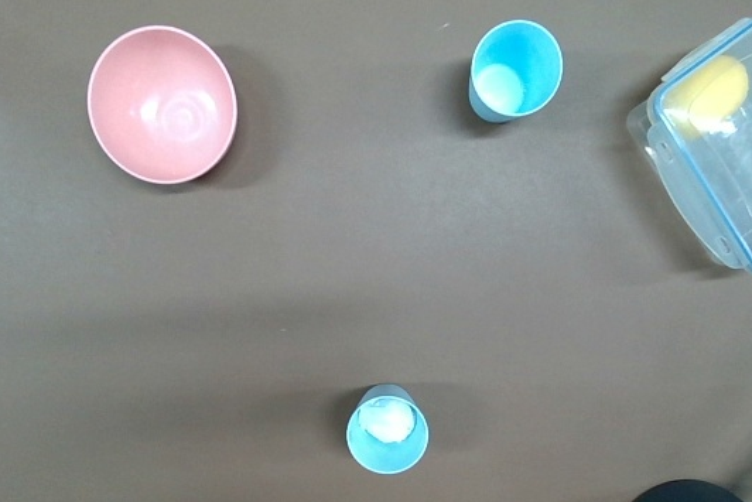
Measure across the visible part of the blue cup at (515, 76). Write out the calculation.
Actual size ~ 8.9 cm
Endpoints: (515, 20), (515, 118)
Apparent size = 118 - 20 = 98 px
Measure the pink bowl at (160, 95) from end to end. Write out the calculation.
Actual size ~ 13.6 cm
Endpoints: (110, 156), (214, 52)
Apparent size = sqrt((214 - 110)**2 + (156 - 52)**2) = 147 px
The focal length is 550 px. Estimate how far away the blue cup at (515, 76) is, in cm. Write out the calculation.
Depth = focal length * actual size / apparent size = 550 * 8.9 / 98 = 49.9 cm
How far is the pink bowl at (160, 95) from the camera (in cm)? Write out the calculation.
Depth = focal length * actual size / apparent size = 550 * 13.6 / 147 = 50.9 cm
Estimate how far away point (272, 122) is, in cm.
54.2
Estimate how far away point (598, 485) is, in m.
0.608
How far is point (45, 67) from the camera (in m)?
0.533
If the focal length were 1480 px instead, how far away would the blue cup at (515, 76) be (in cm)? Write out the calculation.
Depth = focal length * actual size / apparent size = 1480 * 8.9 / 98 = 134.4 cm
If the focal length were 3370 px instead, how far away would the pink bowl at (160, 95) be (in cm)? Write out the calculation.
Depth = focal length * actual size / apparent size = 3370 * 13.6 / 147 = 311.8 cm
